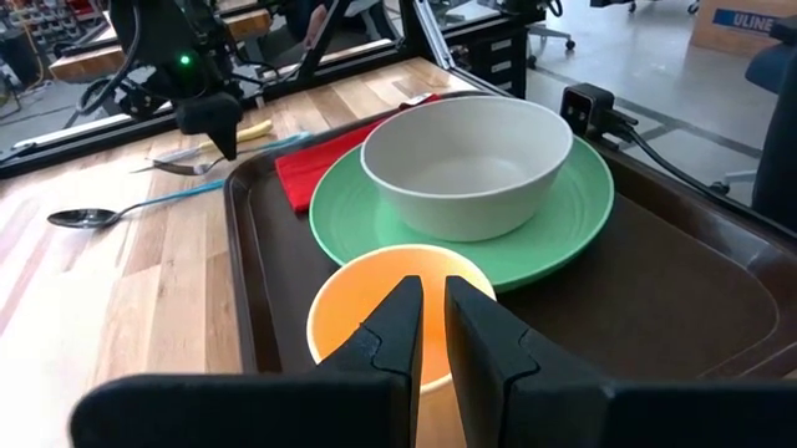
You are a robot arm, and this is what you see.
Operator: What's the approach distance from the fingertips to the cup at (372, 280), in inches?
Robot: 3.9 inches
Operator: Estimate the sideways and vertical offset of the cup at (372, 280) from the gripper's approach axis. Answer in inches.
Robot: left by 1.0 inches, down by 1.8 inches
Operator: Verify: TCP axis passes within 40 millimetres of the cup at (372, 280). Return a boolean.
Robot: false
